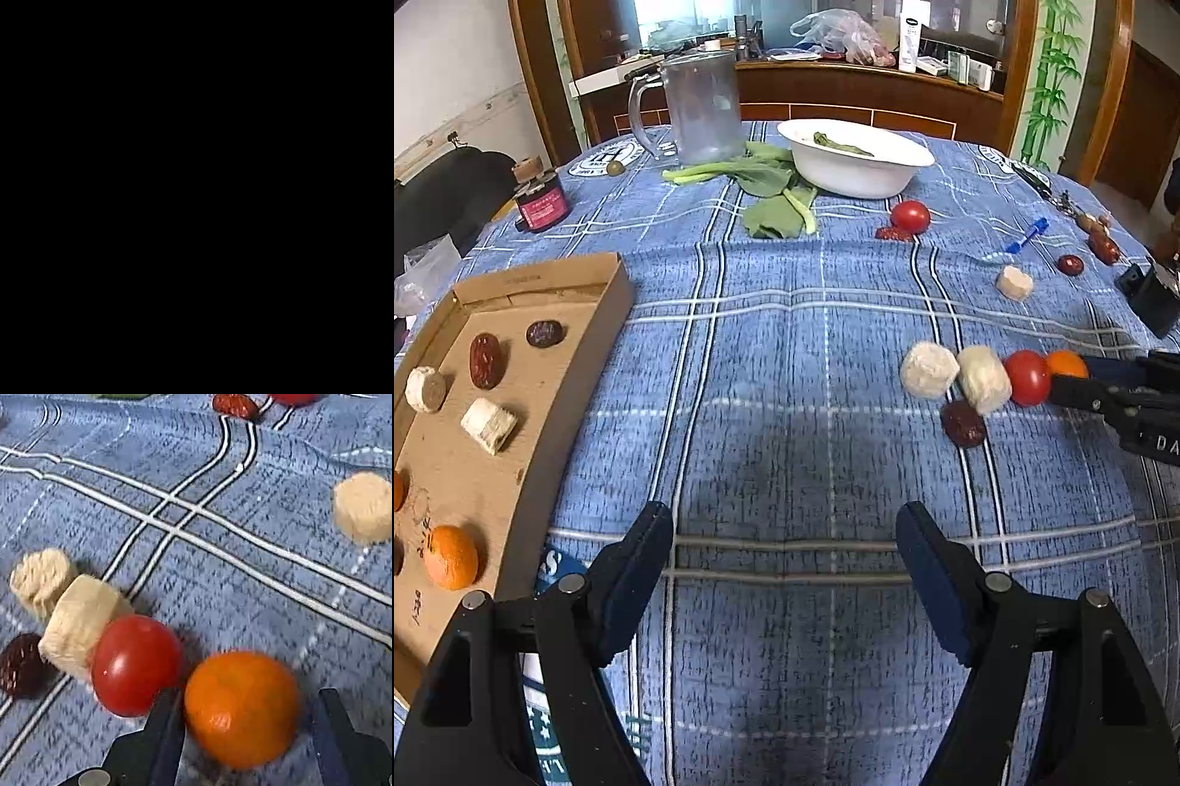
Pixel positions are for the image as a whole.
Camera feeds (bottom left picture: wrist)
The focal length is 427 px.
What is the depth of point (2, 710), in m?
0.144
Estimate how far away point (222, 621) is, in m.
0.151
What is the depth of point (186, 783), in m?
0.121
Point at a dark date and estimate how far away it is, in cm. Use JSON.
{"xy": [20, 666], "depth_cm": 13.9}
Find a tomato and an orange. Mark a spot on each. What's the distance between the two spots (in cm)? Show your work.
Tomato: at (137, 663), depth ≈ 11.9 cm
Orange: at (242, 707), depth ≈ 10.5 cm
Gap across the image ≈ 3.1 cm
Depth gap = 11.9 - 10.5 = 1.4 cm
Straight-line distance = √(gap across the image² + depth gap²) = √(3.1² + 1.4²) = 3.4 cm
